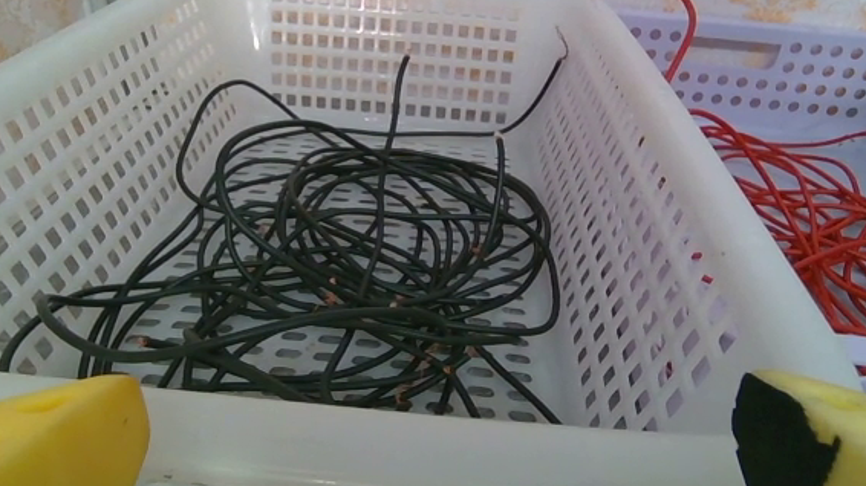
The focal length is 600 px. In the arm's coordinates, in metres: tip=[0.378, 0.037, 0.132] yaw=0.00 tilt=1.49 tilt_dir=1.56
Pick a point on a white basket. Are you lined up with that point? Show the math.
White basket: pixel (63, 136)
Spot straight below the gripper: (424, 468)
Gap right in the image ≈ -0.147 m
Gap up in the image ≈ 0.156 m
Image right, in the arm's axes = (cos(yaw), sin(yaw)) = (cos(0.00), sin(0.00)) = (1.000, 0.000)
Image up, in the arm's axes = (-sin(yaw), cos(yaw)) = (0.000, 1.000)
Move = gap right · image right + gap up · image up = -0.147 · (1.000, 0.000) + 0.156 · (0.000, 1.000) = (-0.147, 0.156) m
New position = tip + move = (0.378, 0.037) + (-0.147, 0.156) = (0.231, 0.193) m
Length of the move = √((-0.147)² + 0.156²) = 0.214 m
Lined up (within 0.02 m)? 0.214 ≥ 0.02, so no
